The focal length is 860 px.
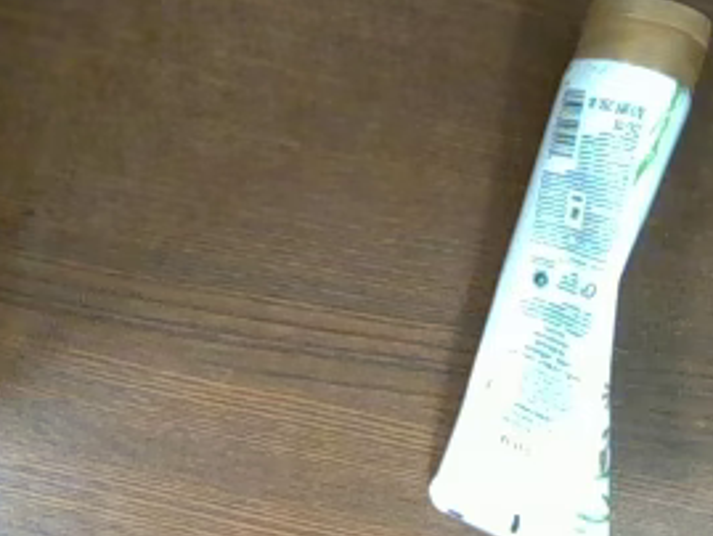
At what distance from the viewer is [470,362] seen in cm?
35.8

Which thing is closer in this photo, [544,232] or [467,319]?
[544,232]

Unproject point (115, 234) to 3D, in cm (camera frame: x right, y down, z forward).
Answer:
(-9.8, -1.4, 36.2)

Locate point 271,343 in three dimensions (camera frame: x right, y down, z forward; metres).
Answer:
(-0.034, 0.030, 0.361)

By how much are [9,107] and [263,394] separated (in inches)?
6.21

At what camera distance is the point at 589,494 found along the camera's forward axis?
319 mm

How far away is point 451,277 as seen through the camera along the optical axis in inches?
14.00

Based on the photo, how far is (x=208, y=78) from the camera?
0.355m

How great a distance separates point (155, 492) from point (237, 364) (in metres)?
0.062

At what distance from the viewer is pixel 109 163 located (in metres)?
0.360

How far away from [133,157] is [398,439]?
159 mm

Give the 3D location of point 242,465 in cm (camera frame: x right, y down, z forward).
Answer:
(-4.6, 8.0, 36.6)

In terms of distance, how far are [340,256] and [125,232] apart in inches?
3.49

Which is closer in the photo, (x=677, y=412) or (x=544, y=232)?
(x=544, y=232)

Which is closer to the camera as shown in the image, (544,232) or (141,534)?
(544,232)

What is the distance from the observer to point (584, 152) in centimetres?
30.8

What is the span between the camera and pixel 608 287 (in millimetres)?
307

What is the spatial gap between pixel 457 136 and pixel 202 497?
0.596 ft

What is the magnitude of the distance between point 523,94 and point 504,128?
1.6 centimetres

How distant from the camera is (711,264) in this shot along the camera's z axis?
0.350 metres

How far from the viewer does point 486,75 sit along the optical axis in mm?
349
